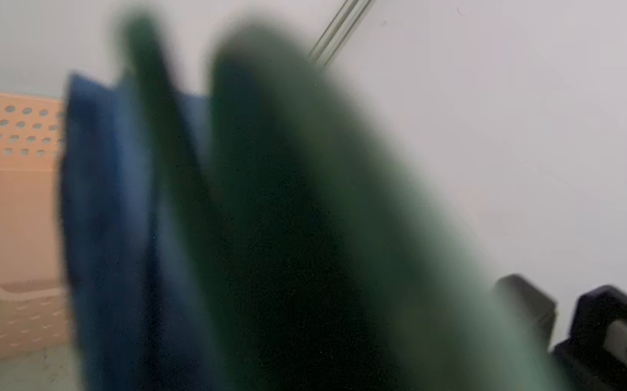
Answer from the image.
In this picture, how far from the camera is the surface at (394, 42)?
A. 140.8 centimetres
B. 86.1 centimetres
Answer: B
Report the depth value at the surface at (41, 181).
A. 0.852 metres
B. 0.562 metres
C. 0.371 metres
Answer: B
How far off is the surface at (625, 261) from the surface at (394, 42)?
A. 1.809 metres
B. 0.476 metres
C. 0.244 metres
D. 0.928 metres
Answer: B
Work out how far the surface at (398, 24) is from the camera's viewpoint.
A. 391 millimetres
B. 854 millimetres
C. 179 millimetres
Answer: B
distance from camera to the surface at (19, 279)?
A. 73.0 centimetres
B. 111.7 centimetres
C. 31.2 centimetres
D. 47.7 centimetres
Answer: D
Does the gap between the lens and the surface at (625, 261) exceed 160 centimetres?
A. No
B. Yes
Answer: A
